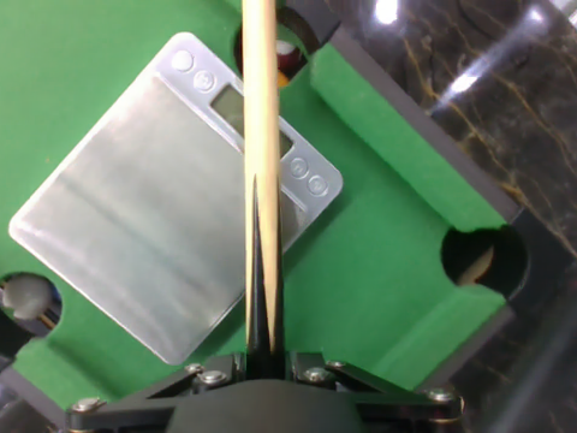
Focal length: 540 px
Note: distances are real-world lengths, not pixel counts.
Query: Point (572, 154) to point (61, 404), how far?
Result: 31.7 centimeters
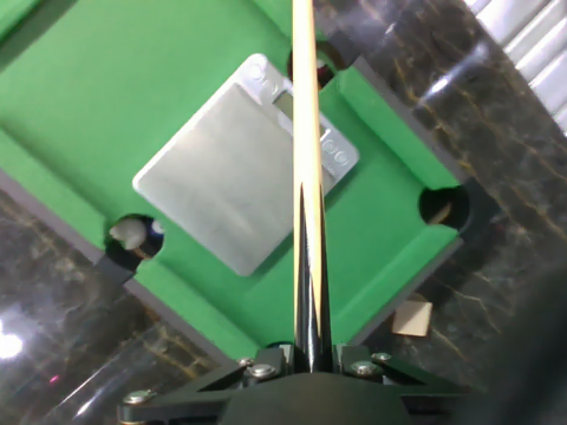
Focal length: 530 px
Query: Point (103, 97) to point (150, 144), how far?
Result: 4.3 centimeters
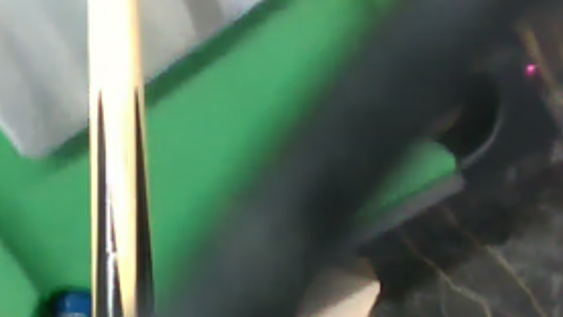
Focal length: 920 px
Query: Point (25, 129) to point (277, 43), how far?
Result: 10.3 centimeters
